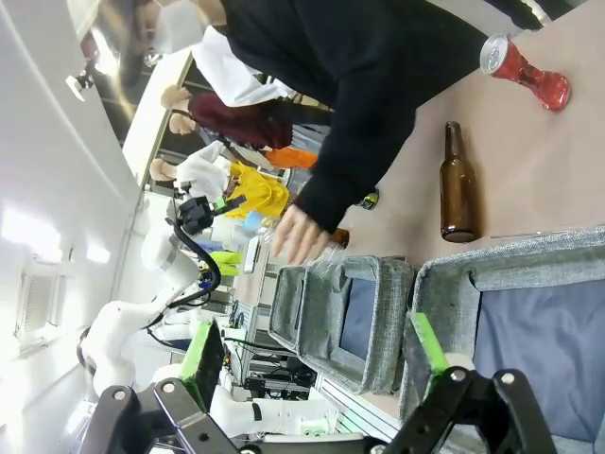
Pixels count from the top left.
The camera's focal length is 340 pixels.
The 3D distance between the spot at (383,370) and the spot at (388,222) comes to 315 millimetres.
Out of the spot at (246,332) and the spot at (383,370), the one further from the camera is the spot at (246,332).
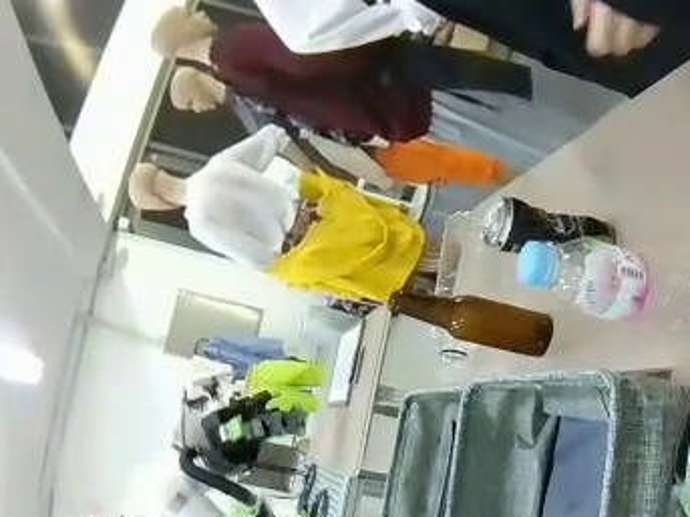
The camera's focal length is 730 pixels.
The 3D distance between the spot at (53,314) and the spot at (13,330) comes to 631 millimetres.
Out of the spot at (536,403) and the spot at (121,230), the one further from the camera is the spot at (121,230).
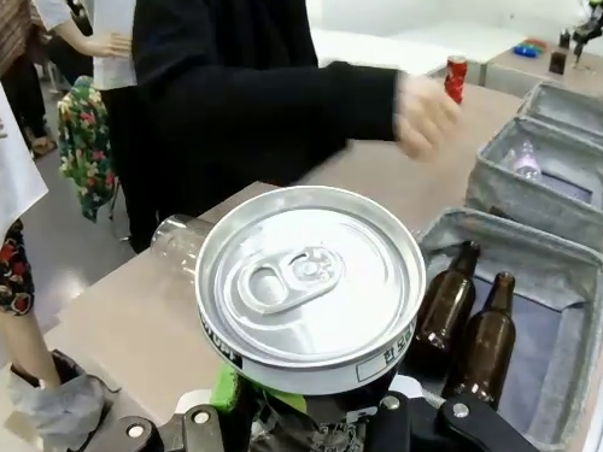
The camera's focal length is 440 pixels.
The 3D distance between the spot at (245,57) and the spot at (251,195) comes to 228 millimetres.
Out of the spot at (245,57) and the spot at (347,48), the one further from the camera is the spot at (347,48).
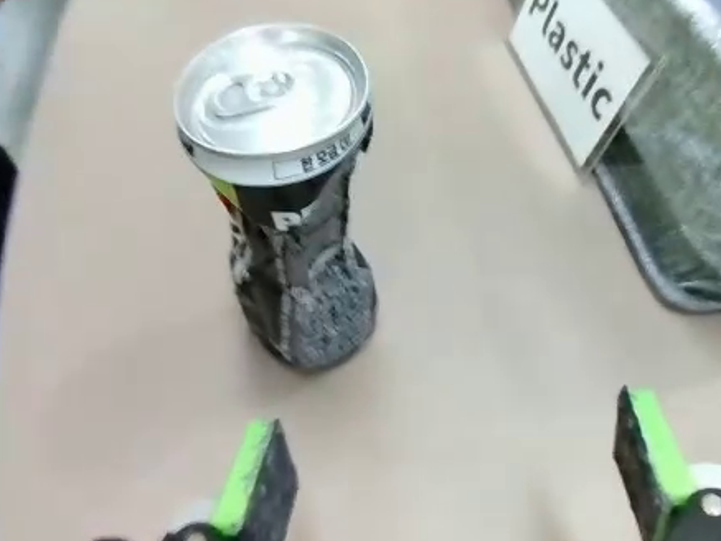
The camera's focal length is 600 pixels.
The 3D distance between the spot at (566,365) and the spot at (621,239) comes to 74 millimetres.
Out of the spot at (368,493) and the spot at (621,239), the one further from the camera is the spot at (621,239).
